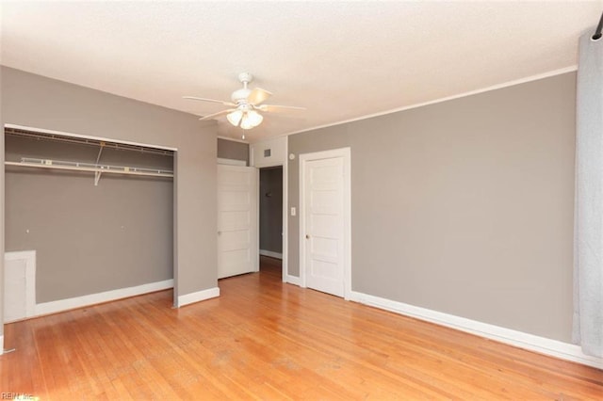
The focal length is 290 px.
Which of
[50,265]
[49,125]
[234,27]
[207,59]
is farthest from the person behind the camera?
[50,265]

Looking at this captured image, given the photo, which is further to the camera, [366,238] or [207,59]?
[366,238]

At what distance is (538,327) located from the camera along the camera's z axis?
2.88m

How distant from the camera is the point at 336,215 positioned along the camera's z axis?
15.1 feet

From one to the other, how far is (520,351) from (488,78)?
9.06ft

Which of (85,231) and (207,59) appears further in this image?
(85,231)

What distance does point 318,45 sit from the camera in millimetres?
2328

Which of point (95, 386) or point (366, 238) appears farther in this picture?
point (366, 238)

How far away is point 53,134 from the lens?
314cm

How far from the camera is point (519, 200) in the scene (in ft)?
9.82

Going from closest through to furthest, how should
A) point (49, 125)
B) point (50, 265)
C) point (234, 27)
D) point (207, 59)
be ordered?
point (234, 27) → point (207, 59) → point (49, 125) → point (50, 265)

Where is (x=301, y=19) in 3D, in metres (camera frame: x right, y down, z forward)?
(0.00, -1.25, 1.99)

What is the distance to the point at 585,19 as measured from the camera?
6.63 ft

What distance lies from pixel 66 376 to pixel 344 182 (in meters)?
3.79

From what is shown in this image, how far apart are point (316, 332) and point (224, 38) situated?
3.04 metres

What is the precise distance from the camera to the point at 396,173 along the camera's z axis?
3.93m

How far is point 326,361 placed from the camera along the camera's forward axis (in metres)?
2.68

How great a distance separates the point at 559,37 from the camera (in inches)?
88.0

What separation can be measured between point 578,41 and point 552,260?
6.33 feet

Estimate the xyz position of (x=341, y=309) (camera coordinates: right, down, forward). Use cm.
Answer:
(56, 151, 402)

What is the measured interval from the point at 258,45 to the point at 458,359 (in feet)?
10.9

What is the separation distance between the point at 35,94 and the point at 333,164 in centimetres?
367

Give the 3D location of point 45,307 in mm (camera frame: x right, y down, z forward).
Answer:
(-3226, 1349, 3650)
